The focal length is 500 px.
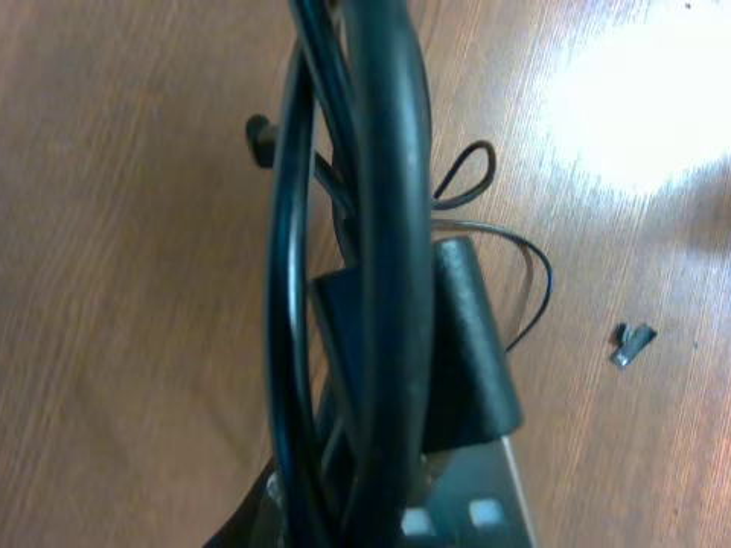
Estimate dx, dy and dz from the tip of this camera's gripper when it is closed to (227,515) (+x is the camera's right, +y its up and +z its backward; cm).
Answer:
(-8.7, -12.3, -22.3)

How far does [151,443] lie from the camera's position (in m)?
0.319

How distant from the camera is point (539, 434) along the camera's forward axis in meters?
0.332

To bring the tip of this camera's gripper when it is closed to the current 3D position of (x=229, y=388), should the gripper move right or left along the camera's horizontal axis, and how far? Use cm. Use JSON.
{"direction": "left", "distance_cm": 8.7}

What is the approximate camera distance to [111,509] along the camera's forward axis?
31.5 cm

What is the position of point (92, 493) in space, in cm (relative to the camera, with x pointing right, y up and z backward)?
(-17.7, -14.3, -31.5)

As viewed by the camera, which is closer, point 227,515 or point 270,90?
point 227,515

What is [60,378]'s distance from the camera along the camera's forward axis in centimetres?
31.9

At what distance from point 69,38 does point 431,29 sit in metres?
0.251

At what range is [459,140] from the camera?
1.125 feet

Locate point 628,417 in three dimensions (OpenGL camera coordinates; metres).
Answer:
(0.178, -0.098, -0.336)

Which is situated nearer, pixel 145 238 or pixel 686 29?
pixel 145 238

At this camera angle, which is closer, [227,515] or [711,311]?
[227,515]

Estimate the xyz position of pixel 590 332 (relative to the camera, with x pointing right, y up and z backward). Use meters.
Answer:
(0.153, -0.040, -0.338)

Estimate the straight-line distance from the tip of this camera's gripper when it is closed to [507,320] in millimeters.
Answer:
260

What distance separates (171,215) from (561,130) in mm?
275

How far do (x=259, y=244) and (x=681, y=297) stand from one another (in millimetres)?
293

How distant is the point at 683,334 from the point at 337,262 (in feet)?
0.798

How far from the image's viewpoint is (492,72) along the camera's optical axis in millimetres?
347

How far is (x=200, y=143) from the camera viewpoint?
33.4 cm

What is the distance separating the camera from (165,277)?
327 mm

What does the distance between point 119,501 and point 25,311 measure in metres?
0.140

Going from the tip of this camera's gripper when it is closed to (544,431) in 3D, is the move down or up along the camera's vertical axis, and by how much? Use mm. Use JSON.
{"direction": "down", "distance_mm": 72}

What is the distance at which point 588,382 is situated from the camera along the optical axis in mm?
336

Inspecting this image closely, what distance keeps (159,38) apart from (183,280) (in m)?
0.169
